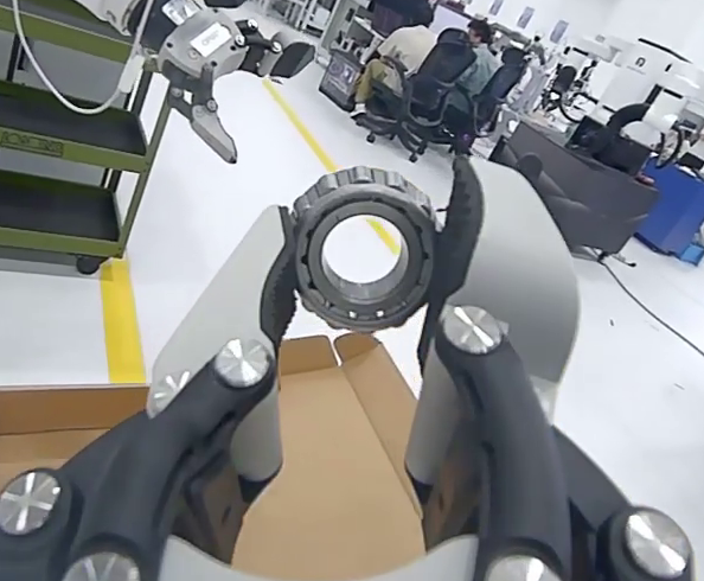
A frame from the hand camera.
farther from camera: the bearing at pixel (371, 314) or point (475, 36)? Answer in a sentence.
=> Checking the bearing at pixel (371, 314) against point (475, 36), the farther from the camera turns out to be point (475, 36).
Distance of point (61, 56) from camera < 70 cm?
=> No.
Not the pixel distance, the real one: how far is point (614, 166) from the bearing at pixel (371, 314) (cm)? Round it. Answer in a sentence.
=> Going straight from point (614, 166) to the bearing at pixel (371, 314) covers 360 cm.
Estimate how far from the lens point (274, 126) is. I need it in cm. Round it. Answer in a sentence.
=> In this image, the depth of point (274, 126) is roughly 320 cm.
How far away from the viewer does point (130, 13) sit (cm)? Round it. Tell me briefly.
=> The range from the camera to point (130, 13) is 44 cm.
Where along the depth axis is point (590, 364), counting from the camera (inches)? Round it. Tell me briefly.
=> The camera is separated from point (590, 364) by 103 in.
